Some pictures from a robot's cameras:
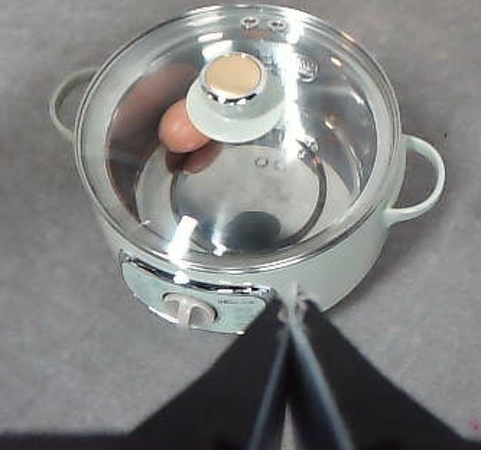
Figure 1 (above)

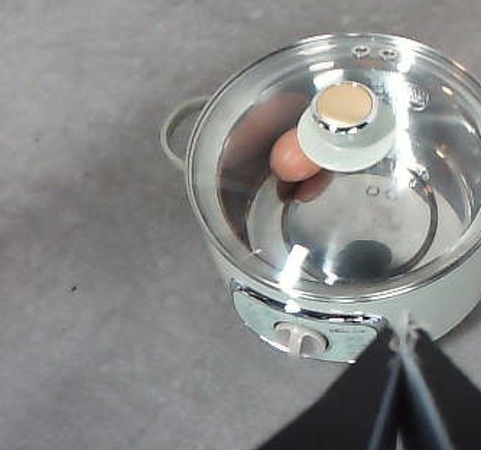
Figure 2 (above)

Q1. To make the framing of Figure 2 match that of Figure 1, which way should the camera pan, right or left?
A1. right

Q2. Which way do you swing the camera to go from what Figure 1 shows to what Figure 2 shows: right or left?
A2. left

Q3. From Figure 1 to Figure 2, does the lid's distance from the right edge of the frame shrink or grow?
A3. shrink

